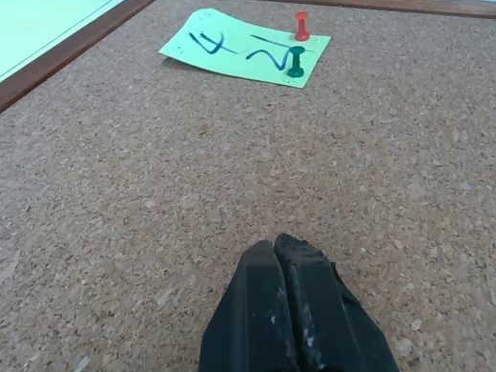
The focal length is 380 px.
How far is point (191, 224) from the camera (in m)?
0.116
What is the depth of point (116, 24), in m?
0.221
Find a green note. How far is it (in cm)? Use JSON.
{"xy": [218, 43], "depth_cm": 19.0}
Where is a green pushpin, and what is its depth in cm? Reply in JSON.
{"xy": [295, 72], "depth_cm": 16.8}
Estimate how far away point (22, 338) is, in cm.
9.6
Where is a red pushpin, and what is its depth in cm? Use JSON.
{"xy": [303, 35], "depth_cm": 18.9}
